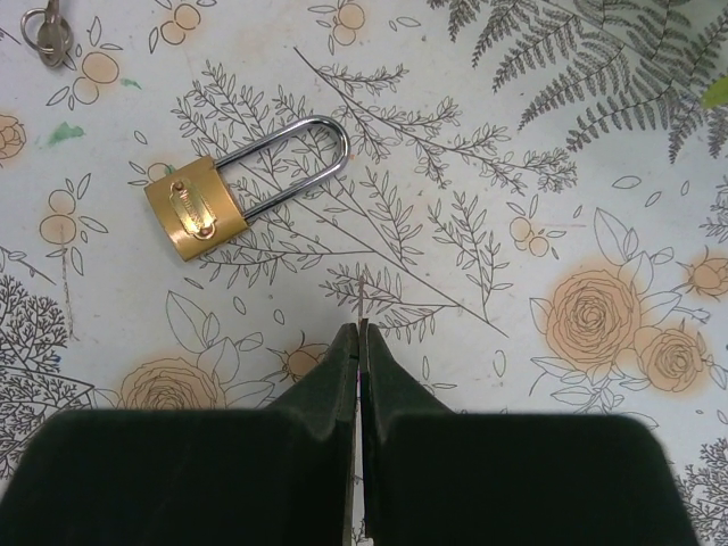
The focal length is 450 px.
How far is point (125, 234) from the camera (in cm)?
16.4
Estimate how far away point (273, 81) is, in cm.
16.7
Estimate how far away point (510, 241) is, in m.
0.178
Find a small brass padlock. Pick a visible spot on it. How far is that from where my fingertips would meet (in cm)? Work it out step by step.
Where the fingertips would meet: pixel (360, 335), depth ≈ 14.9 cm
Small brass padlock: pixel (198, 213), depth ≈ 15.5 cm
Ahead = object depth − fingertip depth = 15.5 − 14.9 = 0.6 cm
Right of the fingertips ≈ -5.6 cm
Down from the fingertips ≈ -4.2 cm
Distance = √(ahead² + right² + down²) = √(0.6² + (-5.6)² + (-4.2)²) = 7.0 cm
